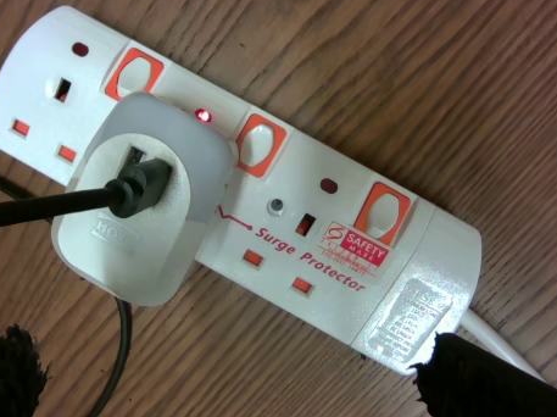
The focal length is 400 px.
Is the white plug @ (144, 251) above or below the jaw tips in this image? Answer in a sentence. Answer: The white plug @ (144, 251) appears above the jaw tips in the image.
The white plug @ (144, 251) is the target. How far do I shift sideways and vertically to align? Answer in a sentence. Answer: The alignment correction needed for the white plug @ (144, 251) in the gripper's frame is 3.1 cm left and 0.5 cm up.
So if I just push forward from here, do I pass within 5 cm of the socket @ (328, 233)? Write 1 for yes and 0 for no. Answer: 1
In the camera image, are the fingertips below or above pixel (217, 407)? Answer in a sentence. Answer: In the camera image, the fingertips are above pixel (217, 407).
